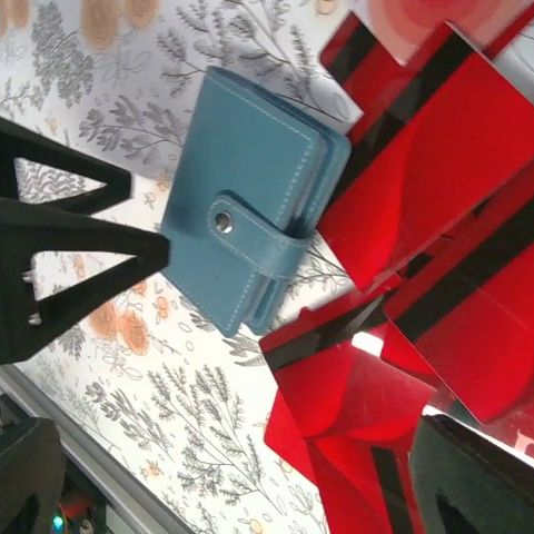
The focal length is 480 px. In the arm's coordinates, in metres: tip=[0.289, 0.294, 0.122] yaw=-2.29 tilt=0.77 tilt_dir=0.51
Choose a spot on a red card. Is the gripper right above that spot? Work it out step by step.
Red card: at (457, 116)
Spot straight below the gripper: (442, 322)
Offset right in the image ≈ -0.002 m
Offset up in the image ≈ 0.069 m
Image right, in the arm's axes = (cos(yaw), sin(yaw)) = (cos(-2.29), sin(-2.29)) = (-0.659, -0.752)
Image up, in the arm's axes = (-sin(yaw), cos(yaw)) = (0.752, -0.659)
Move = offset right × image right + offset up × image up = -0.002 × (-0.659, -0.752) + 0.069 × (0.752, -0.659) = (0.053, -0.044) m
Goal = tip + move = (0.289, 0.294) + (0.053, -0.044) = (0.342, 0.250) m
Length of the move = √(0.053² + (-0.044)²) = 0.069 m
Lined up (within 0.02 m)? 0.069 ≥ 0.02, so no
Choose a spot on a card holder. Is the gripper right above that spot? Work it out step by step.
Card holder: at (264, 158)
Spot straight below the gripper: (442, 322)
Offset right in the image ≈ -0.071 m
Offset up in the image ≈ 0.058 m
Image right, in the arm's axes = (cos(yaw), sin(yaw)) = (cos(-2.29), sin(-2.29)) = (-0.659, -0.752)
Image up, in the arm's axes = (-sin(yaw), cos(yaw)) = (0.752, -0.659)
Move = offset right × image right + offset up × image up = -0.071 × (-0.659, -0.752) + 0.058 × (0.752, -0.659) = (0.090, 0.015) m
Goal = tip + move = (0.289, 0.294) + (0.090, 0.015) = (0.379, 0.309) m
Length of the move = √(0.090² + 0.015²) = 0.091 m
Lined up (within 0.02 m)? 0.091 ≥ 0.02, so no
